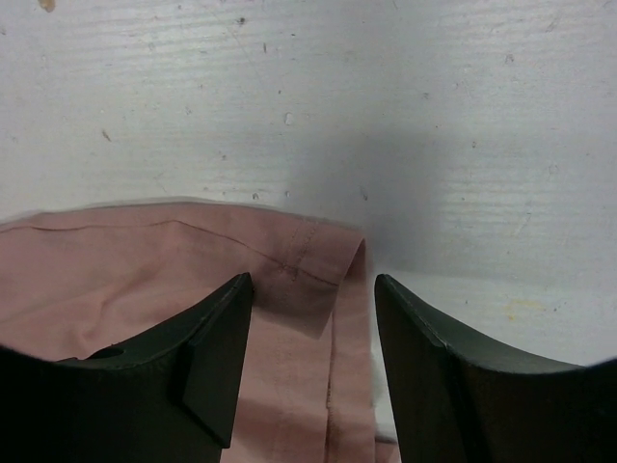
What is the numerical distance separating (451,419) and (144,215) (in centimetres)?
14.7

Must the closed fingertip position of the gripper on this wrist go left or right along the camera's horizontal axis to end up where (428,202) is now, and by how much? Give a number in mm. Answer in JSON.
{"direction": "right", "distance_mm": 44}

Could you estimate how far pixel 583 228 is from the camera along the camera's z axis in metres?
0.14

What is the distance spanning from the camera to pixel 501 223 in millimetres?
143

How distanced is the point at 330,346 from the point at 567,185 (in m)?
0.12

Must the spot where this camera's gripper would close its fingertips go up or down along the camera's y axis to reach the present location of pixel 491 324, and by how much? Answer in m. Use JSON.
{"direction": "down", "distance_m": 0.020}

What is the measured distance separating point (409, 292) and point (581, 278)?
8.0 centimetres

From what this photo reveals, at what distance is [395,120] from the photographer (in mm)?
132

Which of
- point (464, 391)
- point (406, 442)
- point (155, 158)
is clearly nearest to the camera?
point (464, 391)

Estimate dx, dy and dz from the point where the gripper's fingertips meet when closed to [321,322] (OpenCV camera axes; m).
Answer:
(0.004, 0.021, 0.025)

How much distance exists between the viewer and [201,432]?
0.284 ft

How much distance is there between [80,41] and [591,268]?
21.1cm

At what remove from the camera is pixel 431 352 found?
0.08 metres

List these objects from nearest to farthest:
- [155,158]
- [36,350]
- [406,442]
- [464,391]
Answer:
[464,391] → [406,442] → [155,158] → [36,350]

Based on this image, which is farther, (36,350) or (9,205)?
(36,350)

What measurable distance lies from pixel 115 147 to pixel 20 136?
1.74 inches

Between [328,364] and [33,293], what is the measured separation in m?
0.15

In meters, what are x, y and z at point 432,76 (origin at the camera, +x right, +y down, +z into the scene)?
(0.038, -0.053, 0.124)

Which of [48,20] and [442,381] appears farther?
[48,20]

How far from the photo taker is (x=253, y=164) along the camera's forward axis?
0.488 ft

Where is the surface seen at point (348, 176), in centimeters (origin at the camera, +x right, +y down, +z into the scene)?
(1.2, -2.3, 14.4)

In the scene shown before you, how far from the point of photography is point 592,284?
0.15 metres

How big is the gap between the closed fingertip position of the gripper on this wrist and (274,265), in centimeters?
2.4

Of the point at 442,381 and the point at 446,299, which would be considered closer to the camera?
the point at 442,381

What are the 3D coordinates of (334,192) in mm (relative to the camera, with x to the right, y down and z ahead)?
(7, -18, 148)

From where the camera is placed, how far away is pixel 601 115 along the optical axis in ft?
0.40

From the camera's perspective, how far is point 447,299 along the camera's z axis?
6.40 inches
